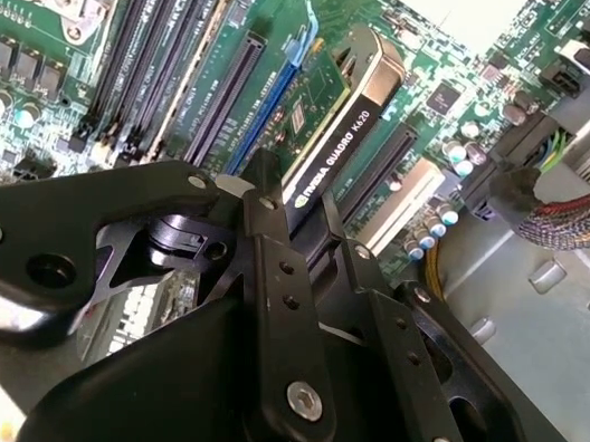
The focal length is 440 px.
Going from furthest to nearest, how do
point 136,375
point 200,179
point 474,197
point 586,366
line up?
point 474,197 → point 586,366 → point 200,179 → point 136,375

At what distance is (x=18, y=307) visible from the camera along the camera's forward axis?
0.060 metres

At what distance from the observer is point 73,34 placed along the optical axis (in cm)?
17.5

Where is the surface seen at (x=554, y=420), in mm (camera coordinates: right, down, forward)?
(92, 71, 164)

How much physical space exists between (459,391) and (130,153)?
16.3 cm

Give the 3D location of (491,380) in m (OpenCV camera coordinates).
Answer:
(0.042, 0.034, 0.099)

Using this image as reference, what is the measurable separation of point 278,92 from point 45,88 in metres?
0.101

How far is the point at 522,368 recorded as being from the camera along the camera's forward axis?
0.182 m

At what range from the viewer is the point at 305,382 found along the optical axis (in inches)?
2.68

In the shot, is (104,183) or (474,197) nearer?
(104,183)

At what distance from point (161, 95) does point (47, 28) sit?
5.3cm

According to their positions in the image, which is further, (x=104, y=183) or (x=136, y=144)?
(x=136, y=144)

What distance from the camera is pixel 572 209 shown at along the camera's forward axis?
151mm

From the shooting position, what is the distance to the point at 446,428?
0.073 m

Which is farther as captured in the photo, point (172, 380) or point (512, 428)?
point (512, 428)

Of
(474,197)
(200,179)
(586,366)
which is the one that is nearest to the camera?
(200,179)

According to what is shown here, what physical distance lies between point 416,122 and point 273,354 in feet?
0.544

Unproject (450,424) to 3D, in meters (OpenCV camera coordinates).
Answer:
(0.026, 0.033, 0.075)

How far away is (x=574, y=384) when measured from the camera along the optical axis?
0.163m

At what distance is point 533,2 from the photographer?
18.2 cm

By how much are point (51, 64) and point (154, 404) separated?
0.564 feet

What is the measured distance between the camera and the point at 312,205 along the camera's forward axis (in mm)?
143

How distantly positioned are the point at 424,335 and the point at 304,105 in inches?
3.25
